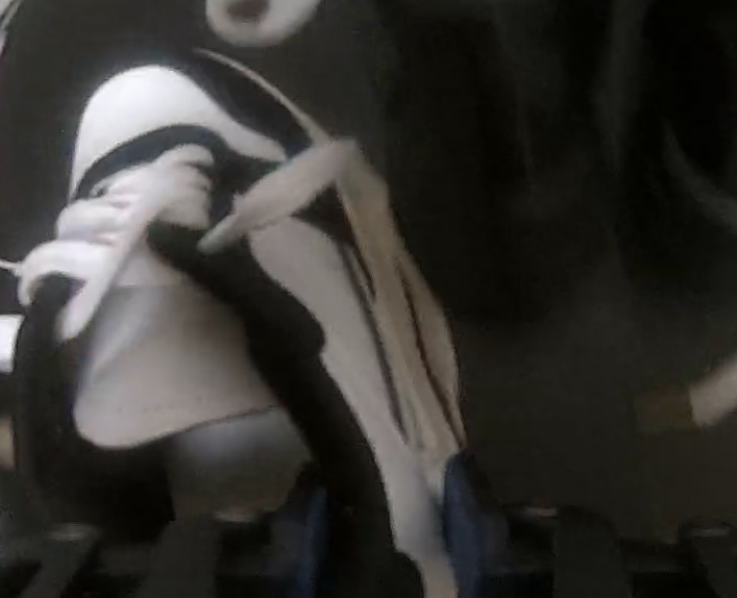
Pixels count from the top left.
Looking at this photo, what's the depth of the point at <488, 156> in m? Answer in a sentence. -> The camera is 0.21 meters from the point at <488, 156>.
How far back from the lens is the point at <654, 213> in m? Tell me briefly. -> 0.23 meters.
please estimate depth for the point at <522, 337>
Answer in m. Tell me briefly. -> Depth: 0.27 meters.
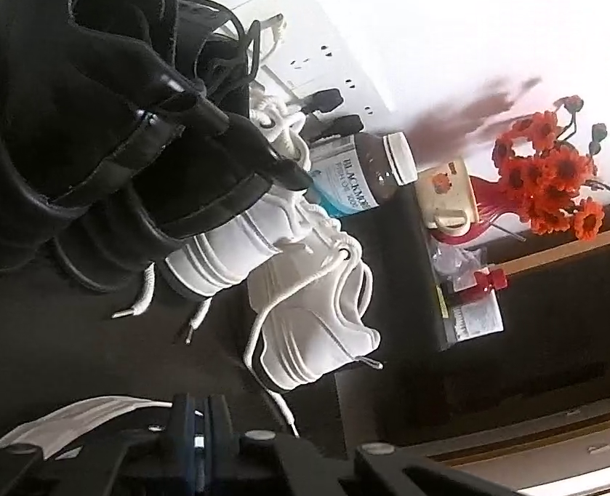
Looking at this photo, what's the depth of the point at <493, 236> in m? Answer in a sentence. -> The camera is 1.72 meters from the point at <493, 236>.
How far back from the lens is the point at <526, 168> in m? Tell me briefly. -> 0.79 meters.
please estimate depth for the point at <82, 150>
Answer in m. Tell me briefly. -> Depth: 0.21 meters.
